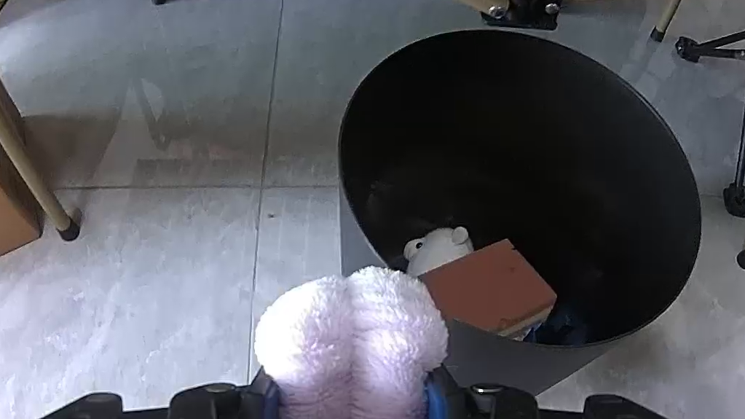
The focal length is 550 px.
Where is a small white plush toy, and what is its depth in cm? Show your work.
Pixel: (436, 247)
Opposite edges: (407, 262), (467, 235)
Size in pixels = √((467 - 407)² + (262 - 235)²) = 66 px
Real size ≈ 5.8 cm
Distance = focal length × real size / size in pixels = 550 × 5.8 / 66 = 48.3 cm
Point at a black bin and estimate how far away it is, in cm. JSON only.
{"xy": [615, 152], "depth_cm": 35.4}
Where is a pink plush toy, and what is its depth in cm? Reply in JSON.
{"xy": [352, 327], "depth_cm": 12.5}
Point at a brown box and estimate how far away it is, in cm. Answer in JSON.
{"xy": [487, 291], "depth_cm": 40.7}
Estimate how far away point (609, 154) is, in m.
0.36
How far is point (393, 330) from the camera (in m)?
0.12
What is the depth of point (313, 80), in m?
0.69
